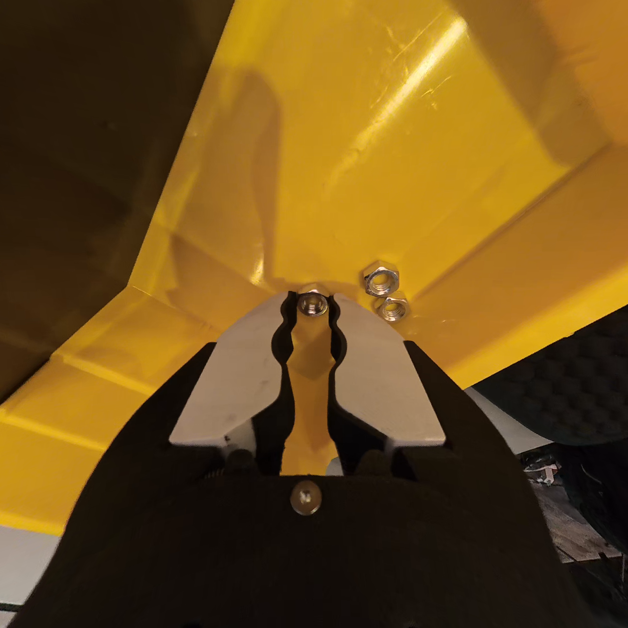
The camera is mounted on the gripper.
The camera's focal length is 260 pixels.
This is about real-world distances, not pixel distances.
The distance separating point (x=292, y=413) and point (x=549, y=354) is roughly 149 mm.
Of point (x=409, y=123) and point (x=292, y=413), the more distant from the viewpoint is point (x=409, y=123).
Judging by eye, point (x=577, y=499) is 559 mm from the camera.
Seen from the camera, point (x=180, y=346) lies further off than point (x=252, y=622) by about 106 mm.
Taking depth into account, point (x=180, y=346) and point (x=511, y=280) are 160 mm apart.
The range from the camera to point (x=511, y=280) is 107 mm.
Looking through the camera, point (x=549, y=354) is about 143 mm away.
